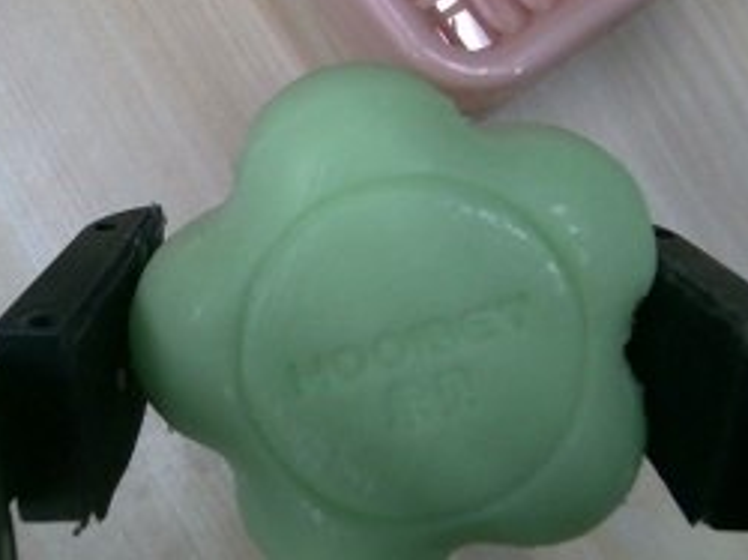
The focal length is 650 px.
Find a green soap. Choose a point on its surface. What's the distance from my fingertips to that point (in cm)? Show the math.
Where the fingertips would meet: pixel (358, 238), depth: about 11.2 cm
Green soap: pixel (381, 312), depth: about 6.7 cm
Ahead = object depth - fingertip depth = 6.7 - 11.2 = -4.5 cm
Right of the fingertips: about -0.1 cm
Down from the fingertips: about 0.5 cm
Straight-line distance = sqrt(ahead^2 + right^2 + down^2) = sqrt((-4.5)^2 + (-0.1)^2 + 0.5^2) = 4.5 cm
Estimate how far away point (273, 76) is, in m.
0.160
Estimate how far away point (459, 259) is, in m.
0.067
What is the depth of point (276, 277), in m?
0.067
